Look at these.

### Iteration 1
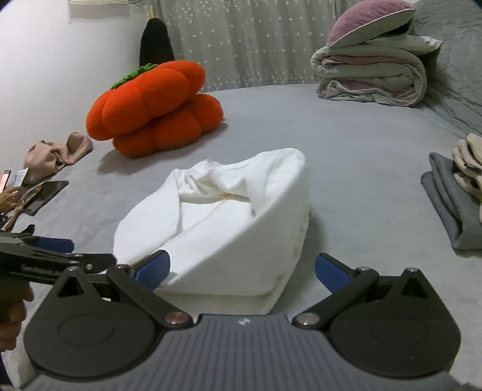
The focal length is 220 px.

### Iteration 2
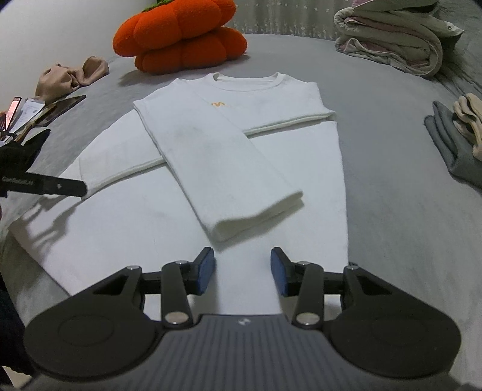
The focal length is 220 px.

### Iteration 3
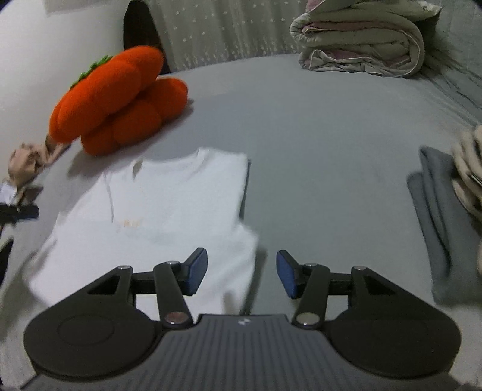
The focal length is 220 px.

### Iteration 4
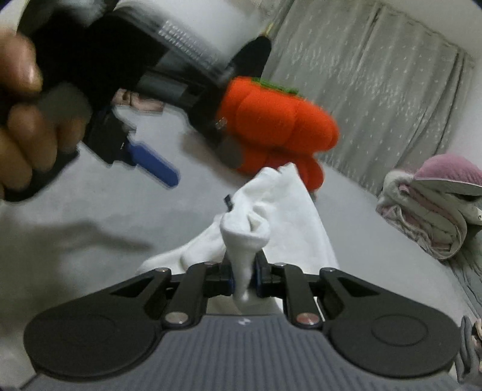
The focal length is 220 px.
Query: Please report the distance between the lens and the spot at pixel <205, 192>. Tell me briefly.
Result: It's 43.7 centimetres away.
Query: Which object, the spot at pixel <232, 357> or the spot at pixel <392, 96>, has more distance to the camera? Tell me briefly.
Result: the spot at pixel <392, 96>
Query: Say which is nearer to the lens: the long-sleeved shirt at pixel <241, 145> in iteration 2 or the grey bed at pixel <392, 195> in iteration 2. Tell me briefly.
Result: The nearer one is the grey bed.
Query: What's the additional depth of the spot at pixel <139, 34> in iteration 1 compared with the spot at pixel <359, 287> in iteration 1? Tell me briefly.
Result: The gap is 200.2 centimetres.
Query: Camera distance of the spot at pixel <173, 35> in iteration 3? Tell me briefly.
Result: Its depth is about 192.3 centimetres.
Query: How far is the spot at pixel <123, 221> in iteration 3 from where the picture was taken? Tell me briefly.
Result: The camera is 28.5 centimetres from the spot at pixel <123, 221> in iteration 3.
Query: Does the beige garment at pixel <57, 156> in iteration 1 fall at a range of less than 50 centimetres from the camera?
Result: Nope.
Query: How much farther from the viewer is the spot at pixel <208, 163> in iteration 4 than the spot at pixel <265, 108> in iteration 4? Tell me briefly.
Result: Around 13.9 centimetres deeper.
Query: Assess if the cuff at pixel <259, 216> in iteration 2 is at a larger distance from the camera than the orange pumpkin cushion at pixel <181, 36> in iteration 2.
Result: Nope.
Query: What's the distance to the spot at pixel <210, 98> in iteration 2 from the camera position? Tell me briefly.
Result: Around 36.5 centimetres.
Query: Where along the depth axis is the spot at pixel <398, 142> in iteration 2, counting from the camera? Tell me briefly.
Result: About 26.2 centimetres.
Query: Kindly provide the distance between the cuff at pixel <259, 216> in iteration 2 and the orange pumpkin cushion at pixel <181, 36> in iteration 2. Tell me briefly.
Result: About 54.9 centimetres, straight-line.
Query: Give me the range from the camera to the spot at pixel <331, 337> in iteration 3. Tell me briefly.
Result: The depth is 4.5 centimetres.
